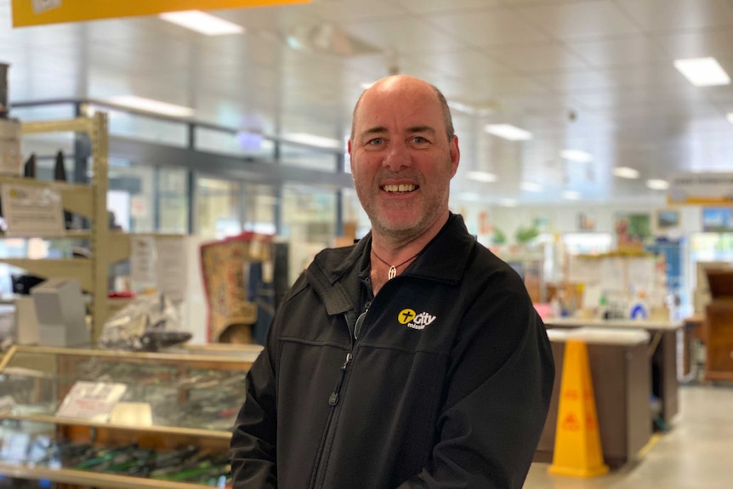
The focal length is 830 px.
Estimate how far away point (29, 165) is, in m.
4.137
